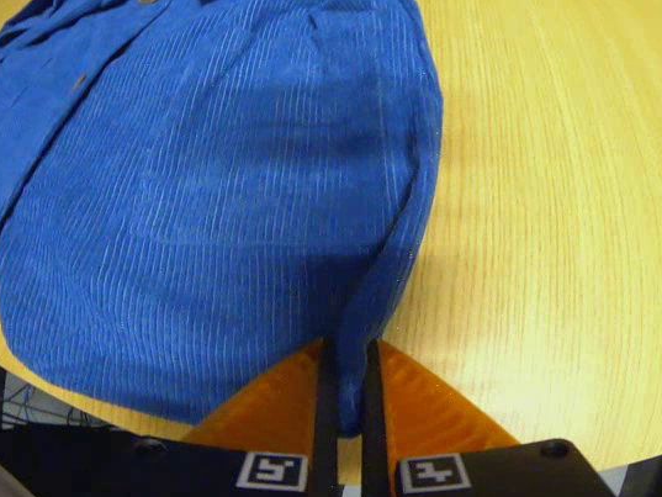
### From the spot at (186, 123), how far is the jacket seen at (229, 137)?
Estimated: 1.0 inches.

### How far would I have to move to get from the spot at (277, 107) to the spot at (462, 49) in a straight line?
Roughly 4.4 inches.

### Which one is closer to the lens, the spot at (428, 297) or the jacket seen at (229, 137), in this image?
The spot at (428, 297) is nearer the lens.

